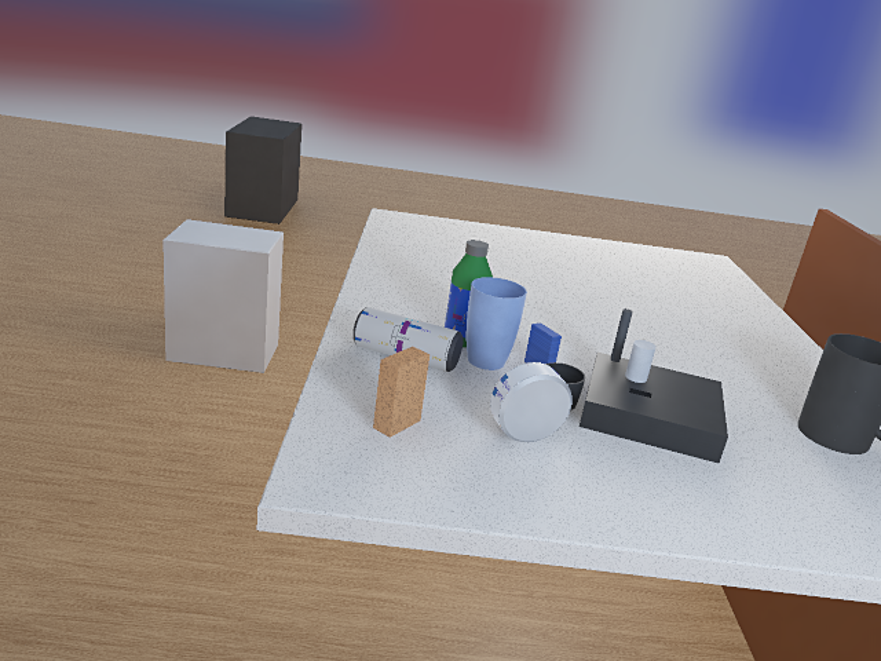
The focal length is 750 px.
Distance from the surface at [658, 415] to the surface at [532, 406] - 15.7 cm
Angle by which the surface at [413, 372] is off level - 90°
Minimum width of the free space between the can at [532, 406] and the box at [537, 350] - 12.2 cm
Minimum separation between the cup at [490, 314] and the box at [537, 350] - 1.9 cm
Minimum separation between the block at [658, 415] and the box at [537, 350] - 4.8 cm
